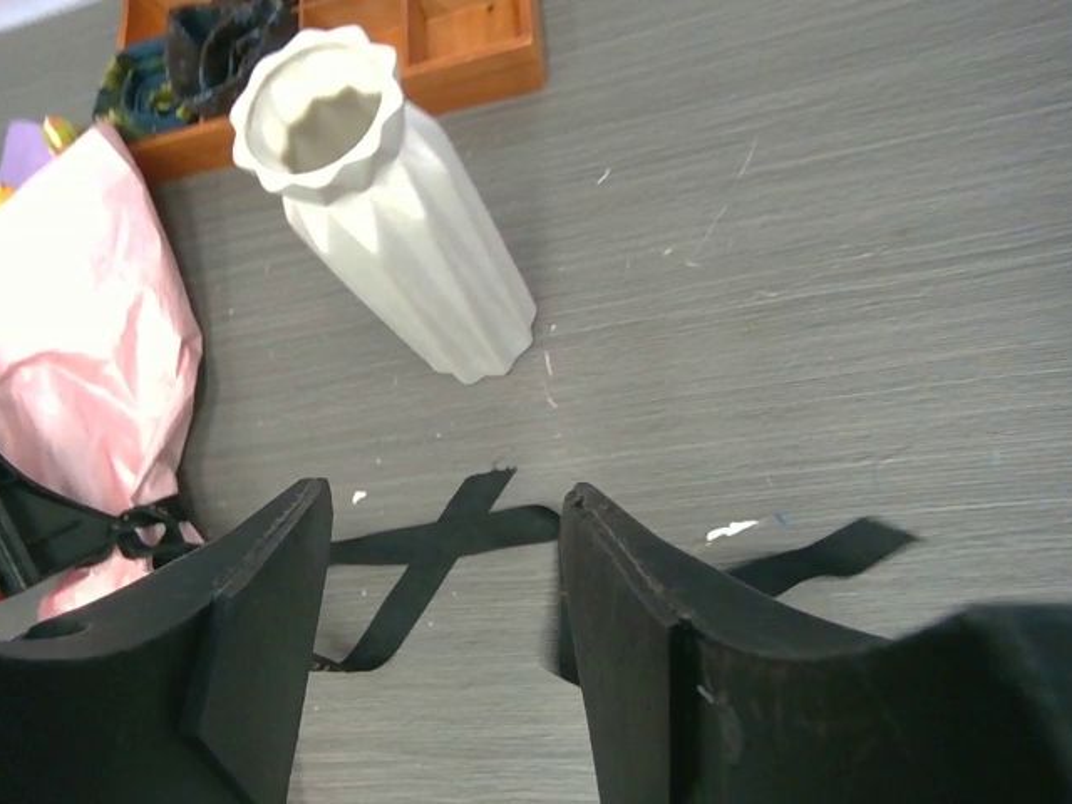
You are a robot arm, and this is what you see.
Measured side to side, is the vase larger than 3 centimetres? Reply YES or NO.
YES.
